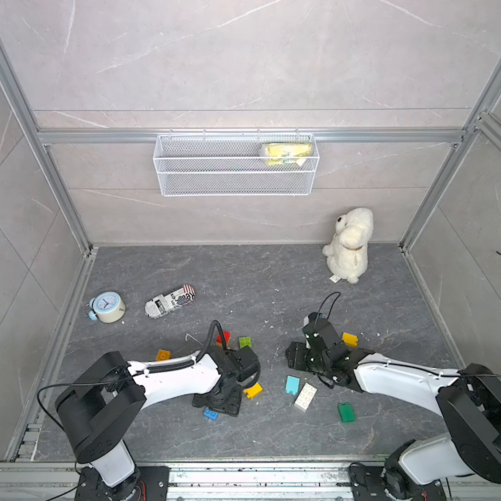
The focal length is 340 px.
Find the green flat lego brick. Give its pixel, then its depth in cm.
(346, 411), 84.4 cm
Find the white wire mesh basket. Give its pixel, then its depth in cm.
(259, 164), 91.8 cm
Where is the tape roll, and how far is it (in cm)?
(108, 307), 101.0 cm
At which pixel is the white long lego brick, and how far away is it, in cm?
(303, 401), 85.5 cm
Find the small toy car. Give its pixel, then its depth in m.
(162, 305), 1.026 m
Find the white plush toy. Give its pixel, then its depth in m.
(347, 254), 1.066 m
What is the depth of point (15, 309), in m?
0.867
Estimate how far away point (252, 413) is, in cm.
85.4
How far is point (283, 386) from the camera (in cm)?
88.3
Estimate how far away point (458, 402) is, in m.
0.449
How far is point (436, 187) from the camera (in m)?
1.057
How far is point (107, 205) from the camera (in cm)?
114.2
